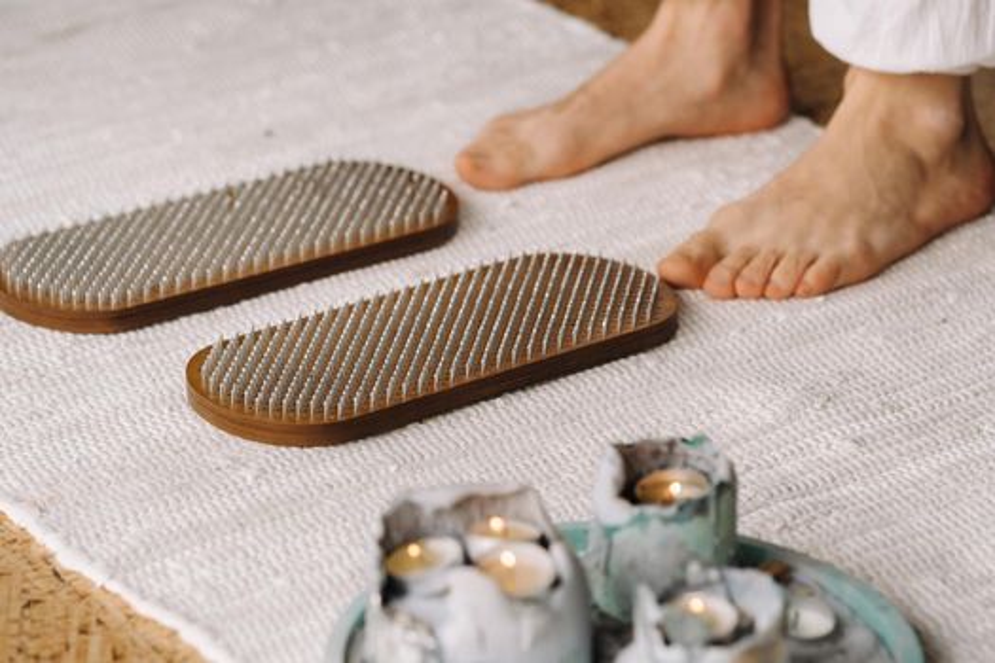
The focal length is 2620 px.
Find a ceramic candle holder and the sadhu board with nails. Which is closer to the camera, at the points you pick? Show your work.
Ceramic candle holder: pixel (658, 518), depth ≈ 122.7 cm
Sadhu board with nails: pixel (429, 349), depth ≈ 154.0 cm
Comparison: 122.7 < 154.0
Closer: ceramic candle holder
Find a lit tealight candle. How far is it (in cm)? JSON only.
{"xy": [423, 557], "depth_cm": 121.8}
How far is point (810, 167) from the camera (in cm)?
167.1
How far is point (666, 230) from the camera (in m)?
1.71
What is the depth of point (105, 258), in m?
1.66
